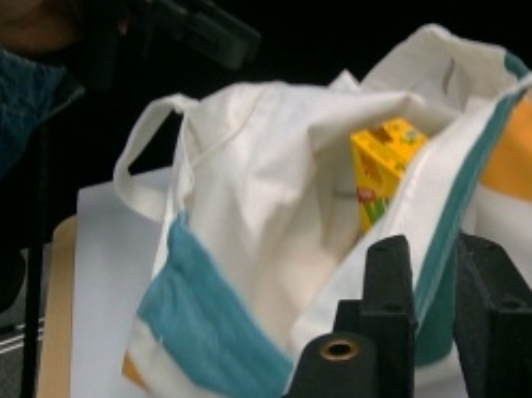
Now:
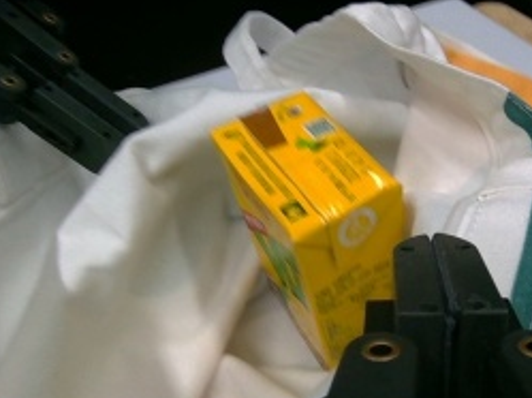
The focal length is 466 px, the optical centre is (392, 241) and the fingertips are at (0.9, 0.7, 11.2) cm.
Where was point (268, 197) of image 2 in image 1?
[386, 162]
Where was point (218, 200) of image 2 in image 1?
[331, 181]
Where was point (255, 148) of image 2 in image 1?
[376, 143]
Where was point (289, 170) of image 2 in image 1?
[396, 151]
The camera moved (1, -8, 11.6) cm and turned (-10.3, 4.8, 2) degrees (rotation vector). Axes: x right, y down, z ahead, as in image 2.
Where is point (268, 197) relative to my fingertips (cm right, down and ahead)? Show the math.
Same point in image 1: (386, 162)
Lens distortion: small
Corrected for the turn = (386, 162) rotated by (10.3, -4.8, -2) degrees = (341, 72)
Disparity in y = 72 − 197 = -125 px
Pixels from centre = 72 − 241 = -169 px
Depth = (focal length × move down − pixels from centre × move ahead) / disparity = (466 × (-8) − (-169) × 11.6) / (-125) = (-3728 − (-1960.4)) / (-125) = -1767.6 / (-125) = 14.1 cm
Right of the camera = (x − centre x) × depth / focal length = (268 − 392) × 14.1 / 466 = -3.8 cm
Down from the camera = (y − centre y) × depth / focal length = (197 − 241) × 14.1 / 466 = -1.3 cm
From the fingertips = (right, down, depth) − fingertips = (-3.8, -1.3, 14.1) − (0.9, 0.7, 11.2) = (-4.7, -2.0, 2.9) cm
Would the fingertips close on that exact spot? no
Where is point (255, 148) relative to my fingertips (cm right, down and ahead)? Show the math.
Same point in image 1: (376, 143)
Lens distortion: small
Corrected for the turn = (376, 143) rotated by (10.3, -4.8, -2) degrees = (329, 51)
Disparity in y = 51 − 148 = -97 px
Pixels from centre = 51 − 241 = -190 px
Depth = (focal length × move down − pixels from centre × move ahead) / disparity = (466 × (-8) − (-190) × 11.6) / (-97) = (-3728 − (-2204)) / (-97) = -1524 / (-97) = 15.7 cm
Right of the camera = (x − centre x) × depth / focal length = (255 − 392) × 15.7 / 466 = -4.6 cm
Down from the camera = (y − centre y) × depth / focal length = (148 − 241) × 15.7 / 466 = -3.1 cm
From the fingertips = (right, down, depth) − fingertips = (-4.6, -3.1, 15.7) − (0.9, 0.7, 11.2) = (-5.5, -3.8, 4.5) cm
Would the fingertips close on that exact spot? no
